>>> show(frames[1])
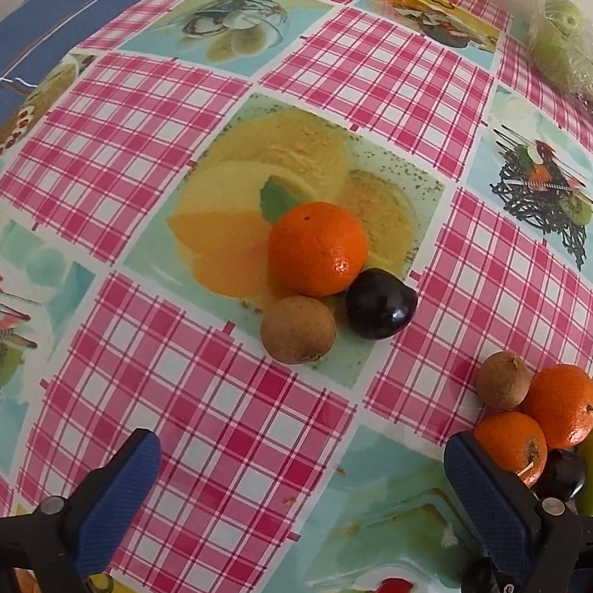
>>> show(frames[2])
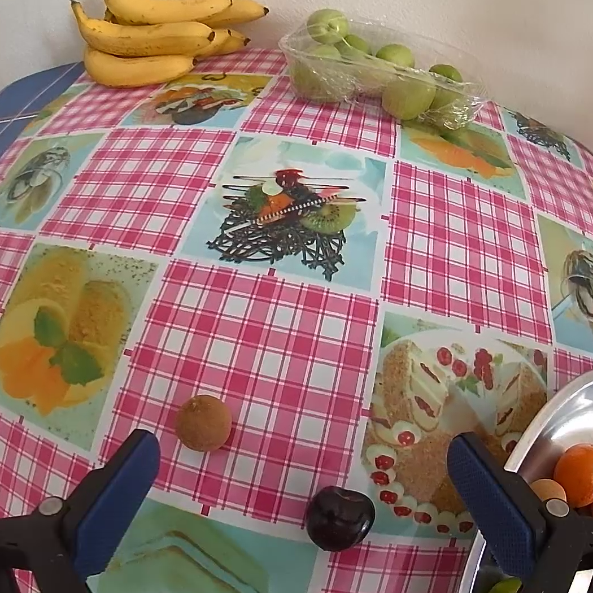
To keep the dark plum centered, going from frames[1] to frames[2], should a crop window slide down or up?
down
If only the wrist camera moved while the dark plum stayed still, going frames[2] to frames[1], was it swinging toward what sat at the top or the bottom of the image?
the bottom
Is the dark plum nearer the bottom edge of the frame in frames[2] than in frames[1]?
yes
